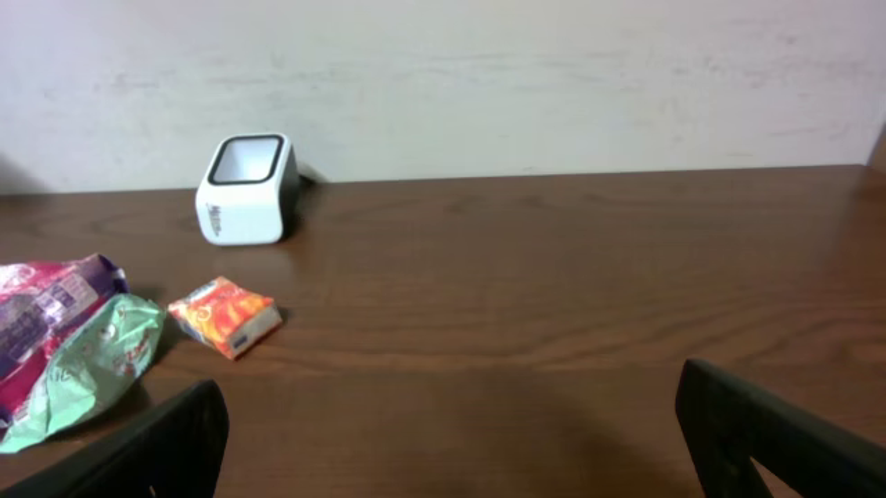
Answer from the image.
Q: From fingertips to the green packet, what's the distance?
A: 31.4 centimetres.
